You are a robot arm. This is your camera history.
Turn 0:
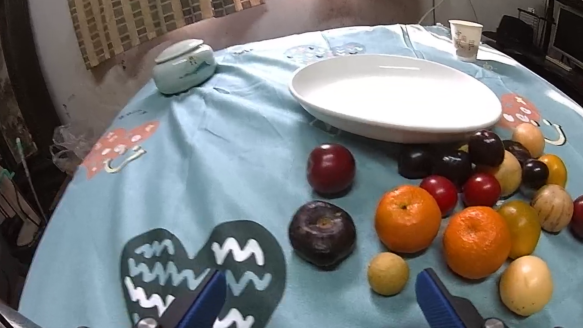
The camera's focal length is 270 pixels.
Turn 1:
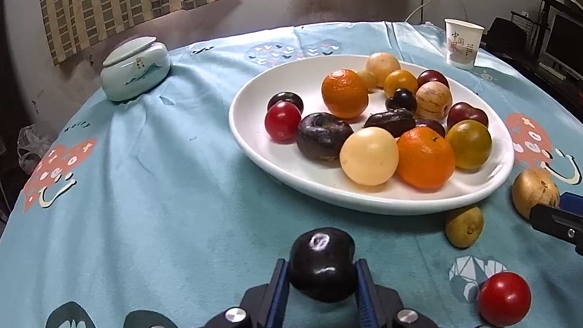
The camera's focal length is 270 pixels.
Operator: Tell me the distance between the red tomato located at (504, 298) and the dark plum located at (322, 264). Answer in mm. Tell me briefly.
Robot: That's roughly 99 millimetres.
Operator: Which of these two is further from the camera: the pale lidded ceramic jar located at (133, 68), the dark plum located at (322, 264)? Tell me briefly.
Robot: The pale lidded ceramic jar is further.
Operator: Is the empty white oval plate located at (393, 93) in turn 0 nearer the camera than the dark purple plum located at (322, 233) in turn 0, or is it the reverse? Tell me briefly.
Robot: The closer one is the dark purple plum.
